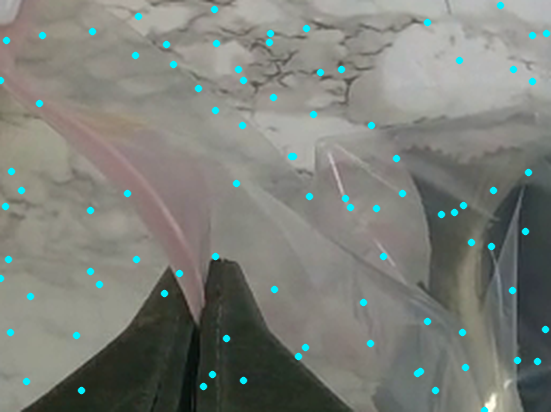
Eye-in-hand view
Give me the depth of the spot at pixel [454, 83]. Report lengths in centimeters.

Approximately 36.8 cm.

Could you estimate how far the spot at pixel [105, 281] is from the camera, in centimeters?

Its depth is about 37.4 cm.

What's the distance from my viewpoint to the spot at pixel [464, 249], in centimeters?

The depth is 35.6 cm.

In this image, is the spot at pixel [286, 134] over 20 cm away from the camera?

Yes

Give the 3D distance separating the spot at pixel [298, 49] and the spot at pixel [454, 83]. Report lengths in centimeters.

7.0 cm

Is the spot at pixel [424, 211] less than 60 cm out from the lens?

Yes

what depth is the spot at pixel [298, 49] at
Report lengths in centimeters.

Its depth is about 37.6 cm.

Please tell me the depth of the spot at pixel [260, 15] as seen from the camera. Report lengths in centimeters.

Roughly 37.9 cm.

